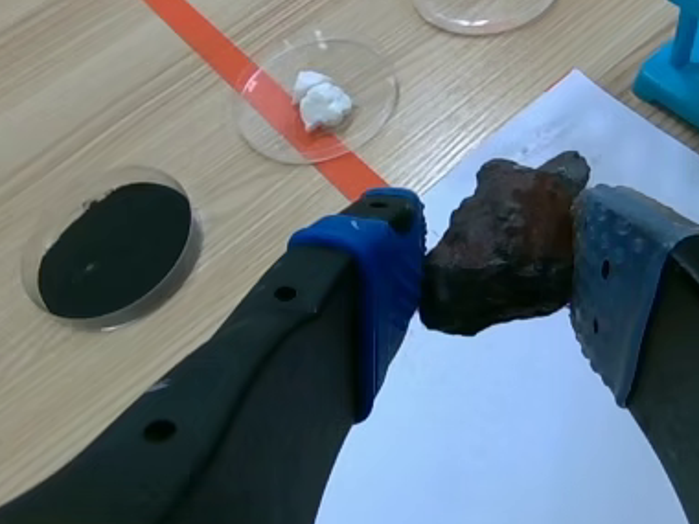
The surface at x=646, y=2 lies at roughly 383 mm from the camera.
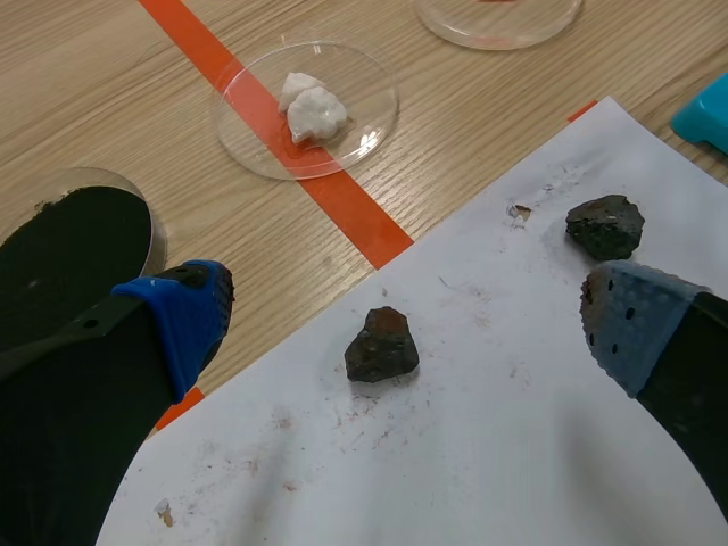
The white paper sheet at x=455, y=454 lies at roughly 149 mm from the camera.
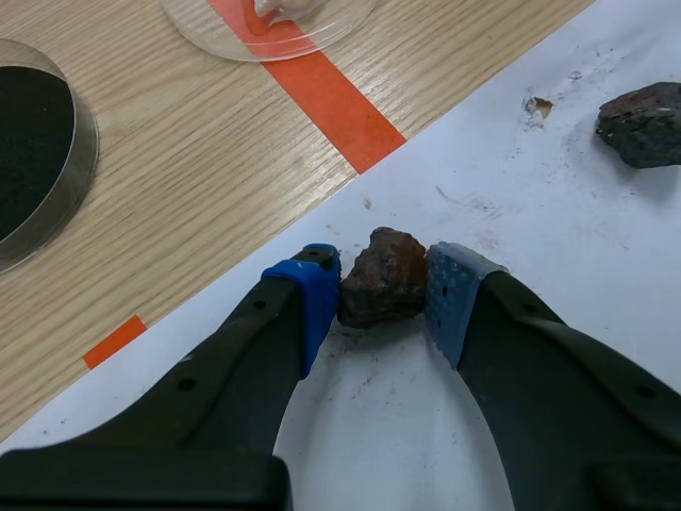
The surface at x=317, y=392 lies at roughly 116 mm from the camera.
